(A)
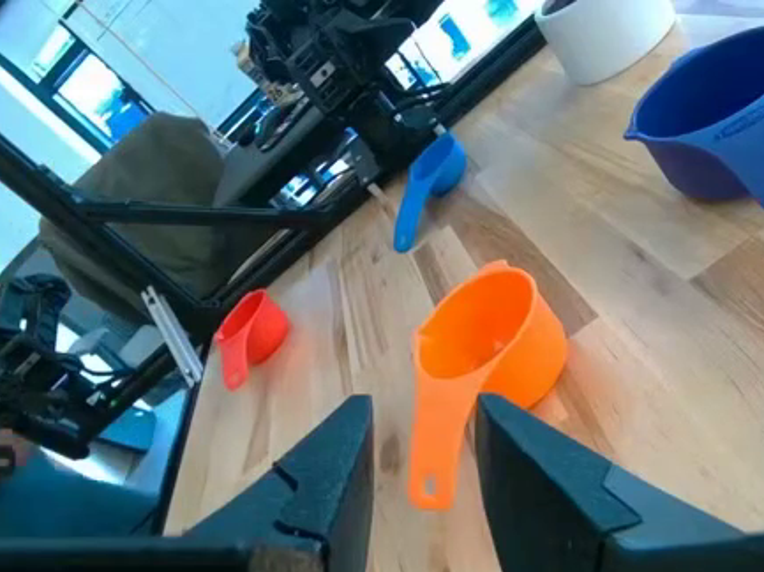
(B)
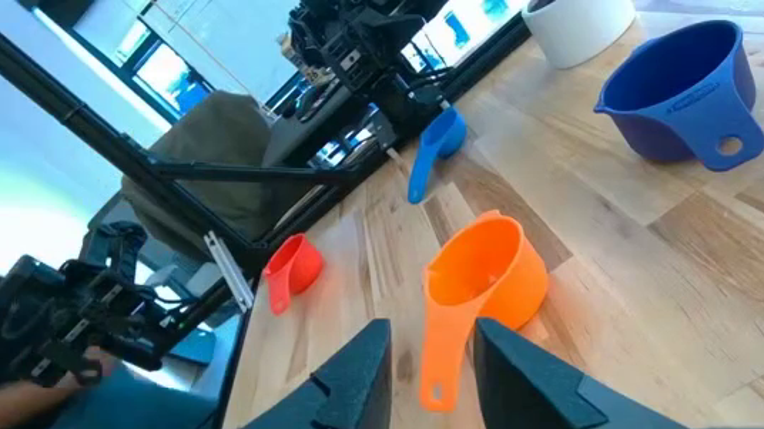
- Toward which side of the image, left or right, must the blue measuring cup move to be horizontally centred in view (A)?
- Left.
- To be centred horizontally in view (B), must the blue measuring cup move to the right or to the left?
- Left.
